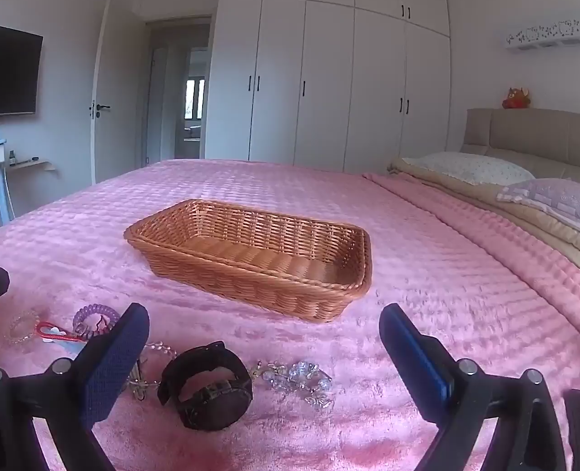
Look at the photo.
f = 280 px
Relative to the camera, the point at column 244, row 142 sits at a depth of 208.1 cm.
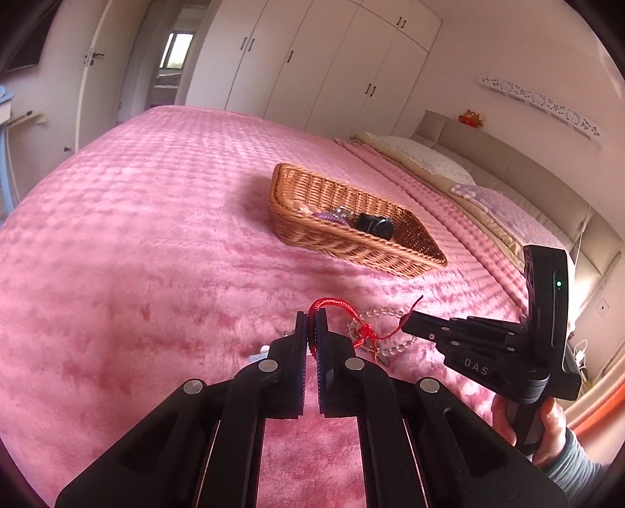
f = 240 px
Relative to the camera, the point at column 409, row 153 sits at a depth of 123.7 cm.
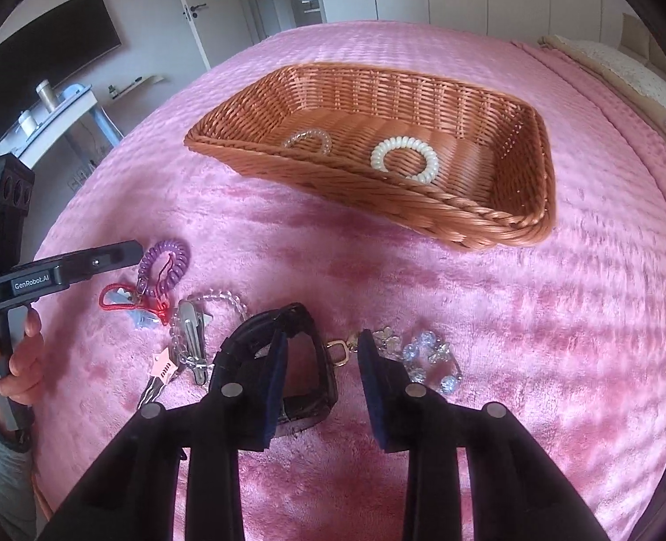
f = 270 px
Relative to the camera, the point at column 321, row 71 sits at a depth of 25.5 cm.
